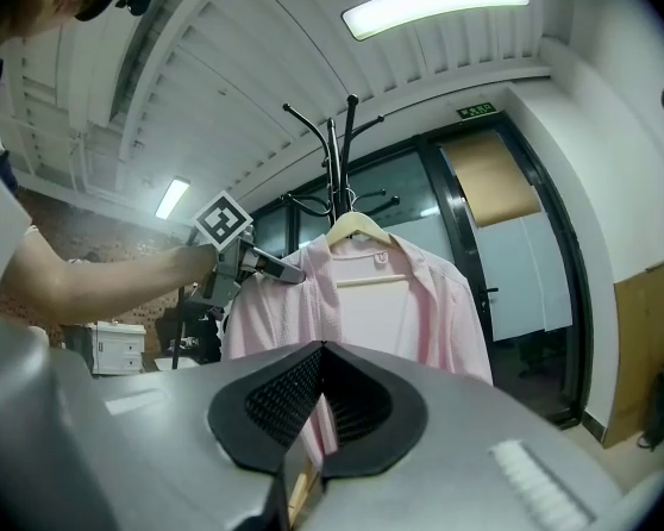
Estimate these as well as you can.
viewer distance to pixel (448, 185) - 1.24 meters.
camera range to the robe @ (387, 316) - 0.29 meters.
pixel (355, 276) distance to camera - 0.32 meters.
the robe @ (387, 316) distance from pixel (355, 276) - 0.09 meters.
depth of pixel (308, 155) - 1.69 meters.
pixel (174, 154) behind pixel (187, 131) (depth) - 0.21 meters.
distance from camera to pixel (398, 218) - 1.50 meters.
